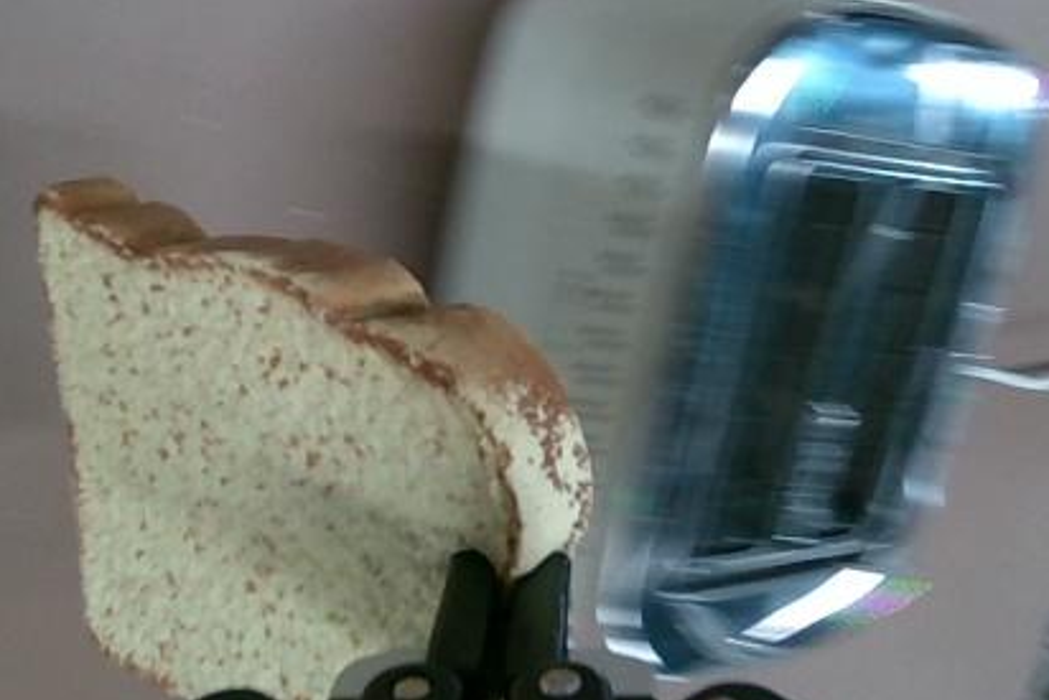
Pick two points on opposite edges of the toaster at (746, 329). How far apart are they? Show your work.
True size ≈ 23.0 cm
Endpoints: (442, 255), (966, 384)
Size in pixels = sqrt((966 - 442)^2 + (384 - 255)^2) = 540 px
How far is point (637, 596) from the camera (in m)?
0.33
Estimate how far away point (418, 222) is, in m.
0.44
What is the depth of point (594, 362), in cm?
34.2
